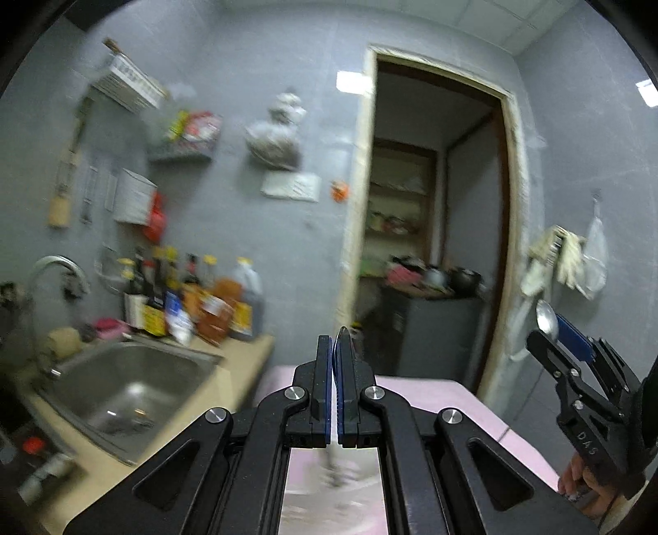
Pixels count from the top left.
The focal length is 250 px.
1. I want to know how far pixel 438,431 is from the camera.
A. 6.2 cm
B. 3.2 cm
A
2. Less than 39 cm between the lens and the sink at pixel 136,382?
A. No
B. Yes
A
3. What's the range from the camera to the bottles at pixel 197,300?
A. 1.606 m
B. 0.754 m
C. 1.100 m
B
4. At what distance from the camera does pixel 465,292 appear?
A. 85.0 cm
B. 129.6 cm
B
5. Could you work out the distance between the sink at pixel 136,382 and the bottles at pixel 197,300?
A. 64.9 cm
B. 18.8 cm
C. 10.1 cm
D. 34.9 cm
D
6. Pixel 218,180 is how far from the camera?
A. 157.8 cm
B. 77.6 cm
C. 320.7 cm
B
